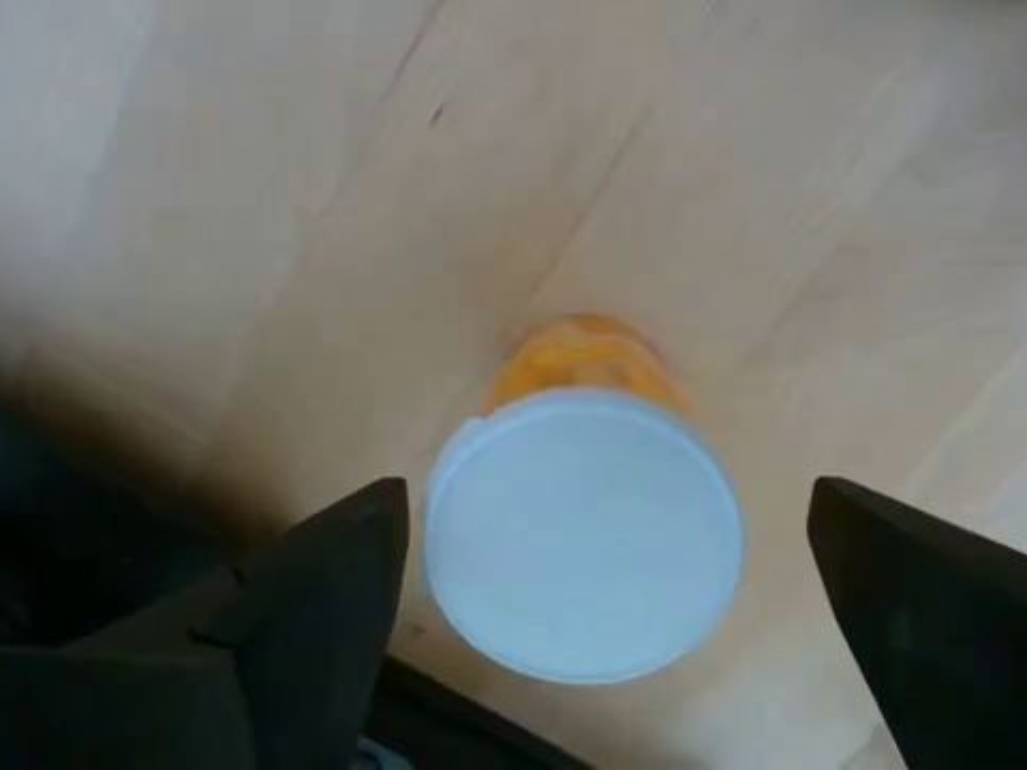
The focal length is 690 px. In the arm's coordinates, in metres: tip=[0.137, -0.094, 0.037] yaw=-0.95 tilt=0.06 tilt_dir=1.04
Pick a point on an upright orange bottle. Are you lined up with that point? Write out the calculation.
Upright orange bottle: pixel (583, 503)
Where the gripper would land: (598, 511)
Error right in the picture ~ -0.003 m
Error up in the picture ~ 0.010 m
Picture right, in the arm's axes = (cos(yaw), sin(yaw)) = (cos(-0.95), sin(-0.95)) = (0.582, -0.813)
Picture up, in the arm's axes = (-sin(yaw), cos(yaw)) = (0.813, 0.582)
Move = error right * picture right + error up * picture up = -0.003 * (0.582, -0.813) + 0.010 * (0.813, 0.582) = (0.006, 0.008) m
New position = tip + move = (0.137, -0.094) + (0.006, 0.008) = (0.143, -0.086) m
Distance to move = sqrt(0.006**2 + 0.008**2) = 0.010 m
Lined up (within 0.02 m)? 0.010 < 0.02, so yes
